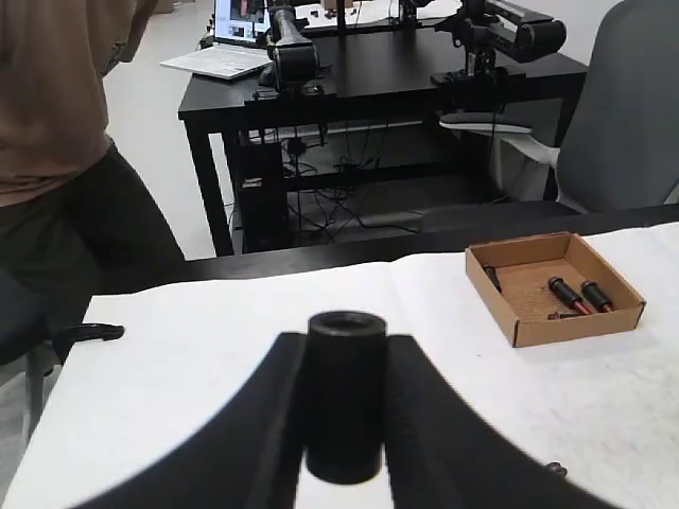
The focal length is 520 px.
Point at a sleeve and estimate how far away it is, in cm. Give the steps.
Pixel: (347, 402)
Opposite edges: (344, 311), (344, 484)
Apparent size = 484 - 311 = 173 px
Real size: about 3.6 cm
Distance = focal length * real size / apparent size = 520 * 3.6 / 173 = 10.8 cm
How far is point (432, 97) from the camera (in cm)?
146.9
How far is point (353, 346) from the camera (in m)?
0.11
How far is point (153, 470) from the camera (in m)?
0.07
